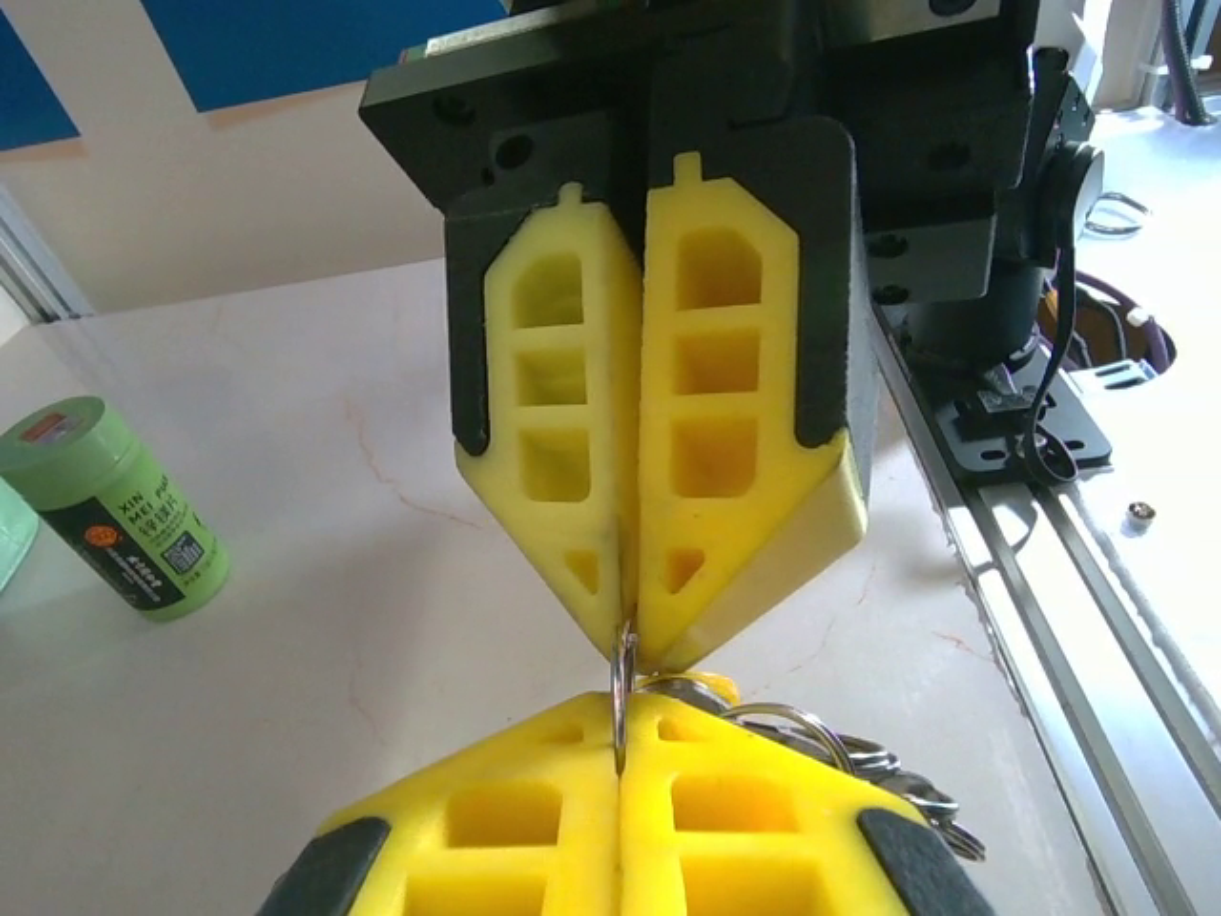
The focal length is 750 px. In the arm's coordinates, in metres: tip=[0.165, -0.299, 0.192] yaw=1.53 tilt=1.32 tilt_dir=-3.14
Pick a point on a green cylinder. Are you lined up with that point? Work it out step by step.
Green cylinder: pixel (73, 458)
Spot straight below the gripper: below the picture
Error right in the picture ≈ -0.247 m
Error up in the picture ≈ 0.188 m
Picture right, in the arm's axes = (cos(yaw), sin(yaw)) = (cos(1.53), sin(1.53)) = (0.041, 0.999)
Picture up, in the arm's axes = (-sin(yaw), cos(yaw)) = (-0.999, 0.041)
Move = error right × picture right + error up × picture up = -0.247 × (0.041, 0.999) + 0.188 × (-0.999, 0.041) = (-0.198, -0.239) m
Goal = tip + move = (0.165, -0.299) + (-0.198, -0.239) = (-0.033, -0.538) m
Distance to move = √((-0.198)² + (-0.239)²) = 0.310 m
Lined up (within 0.02 m)? 0.310 ≥ 0.02, so no
